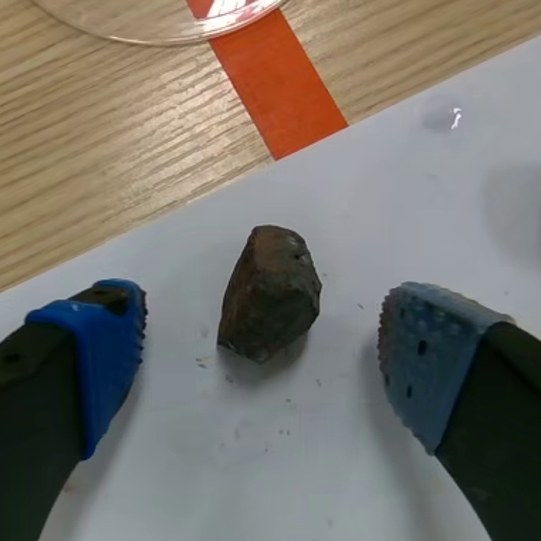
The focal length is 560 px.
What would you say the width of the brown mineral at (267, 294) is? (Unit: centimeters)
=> about 1.9 cm
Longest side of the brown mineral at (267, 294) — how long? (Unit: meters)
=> about 0.027 m
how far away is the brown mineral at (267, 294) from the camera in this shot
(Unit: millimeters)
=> about 107 mm
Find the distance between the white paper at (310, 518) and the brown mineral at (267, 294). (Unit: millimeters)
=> about 50 mm
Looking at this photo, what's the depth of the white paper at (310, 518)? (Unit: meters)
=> about 0.119 m
